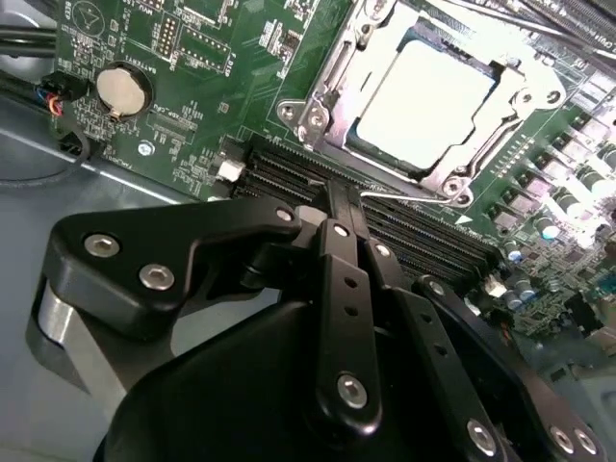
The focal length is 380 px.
Comparing how far pixel 267,421 and pixel 55,141 are from the camera, the nearer is pixel 267,421.
Comparing how far pixel 351,355 and pixel 212,301 are from the camera, the nearer is pixel 351,355.
Comparing how far pixel 470,243 and pixel 89,295 are from the camera, the nearer is pixel 89,295.
The z-distance from the camera to pixel 78,89 is 16cm.
